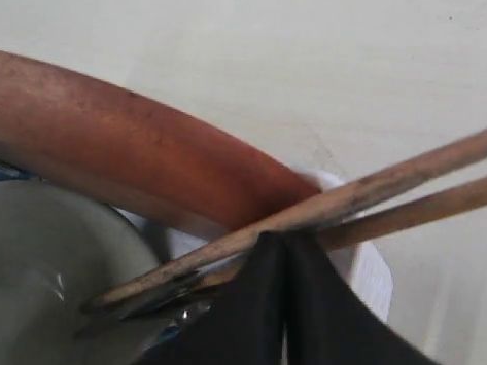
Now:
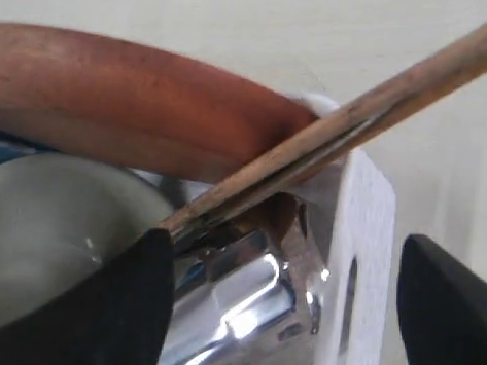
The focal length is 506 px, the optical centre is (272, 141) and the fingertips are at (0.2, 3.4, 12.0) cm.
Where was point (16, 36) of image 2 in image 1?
[14, 68]
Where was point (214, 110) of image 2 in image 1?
[214, 175]
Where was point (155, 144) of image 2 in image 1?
[146, 197]
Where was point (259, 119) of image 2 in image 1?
[258, 187]
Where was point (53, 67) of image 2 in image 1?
[48, 107]
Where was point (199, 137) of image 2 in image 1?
[195, 201]
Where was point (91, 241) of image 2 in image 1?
[61, 278]
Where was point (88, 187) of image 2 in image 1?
[68, 223]
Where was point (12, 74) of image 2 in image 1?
[3, 106]
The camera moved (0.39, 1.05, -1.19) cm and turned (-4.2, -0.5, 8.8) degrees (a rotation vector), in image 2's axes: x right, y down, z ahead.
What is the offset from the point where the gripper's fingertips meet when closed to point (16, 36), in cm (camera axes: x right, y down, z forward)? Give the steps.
Match in image 1: (14, 68)
Lens distortion: small
Without the rotation = (14, 68) rotated by (4.2, 0.5, -8.8) degrees = (6, 71)
Parallax in y = 71 - 36 = 35 px
Pixels from centre = 71 - 141 = -70 px
Depth = (focal length * move down - pixels from centre * move ahead) / parallax = (506 * 1.05 - (-70) * (-1.19)) / 35 = (531.3 - 83.3) / 35 = 448 / 35 = 12.8 cm
Right of the camera = (x - centre x) * depth / focal length = (16 - 272) * 12.8 / 506 = -6.5 cm
Down from the camera = (y - centre y) * depth / focal length = (36 - 141) * 12.8 / 506 = -2.7 cm
From the fingertips = (right, down, depth) - fingertips = (-6.5, -2.7, 12.8) - (0.2, 3.4, 12.0) = (-6.7, -6.1, 0.8) cm
If I closed now, would that point be between the fingertips? no
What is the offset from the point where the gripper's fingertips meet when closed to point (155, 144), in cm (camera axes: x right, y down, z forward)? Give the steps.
Match in image 1: (146, 197)
Lens distortion: small
Without the rotation = (146, 197) rotated by (4.2, 0.5, -8.8) degrees = (159, 178)
Parallax in y = 178 - 144 = 34 px
Pixels from centre = 178 - 141 = 37 px
Depth = (focal length * move down - pixels from centre * move ahead) / parallax = (506 * 1.05 - 37 * (-1.19)) / 34 = (531.3 - (-44.03)) / 34 = 575.33 / 34 = 16.9 cm
Right of the camera = (x - centre x) * depth / focal length = (155 - 272) * 16.9 / 506 = -3.9 cm
Down from the camera = (y - centre y) * depth / focal length = (144 - 141) * 16.9 / 506 = 0.1 cm
From the fingertips = (right, down, depth) - fingertips = (-3.9, 0.1, 16.9) - (0.2, 3.4, 12.0) = (-4.1, -3.3, 4.9) cm
If I closed now, would that point be between the fingertips? no
